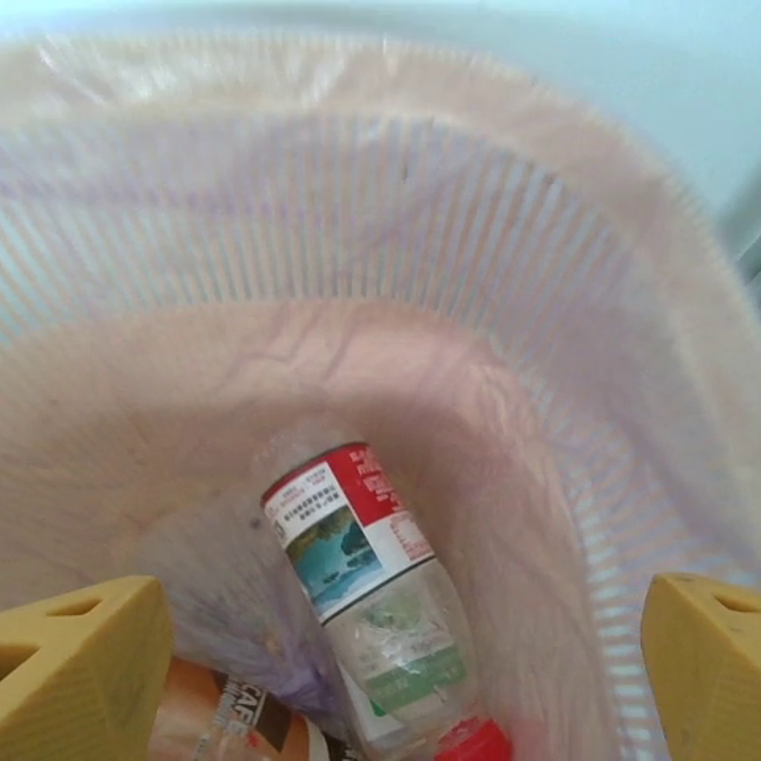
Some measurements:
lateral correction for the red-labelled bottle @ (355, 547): left
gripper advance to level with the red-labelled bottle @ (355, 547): 14.4 centimetres
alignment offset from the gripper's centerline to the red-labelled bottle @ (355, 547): left by 2.1 centimetres, then down by 11.5 centimetres
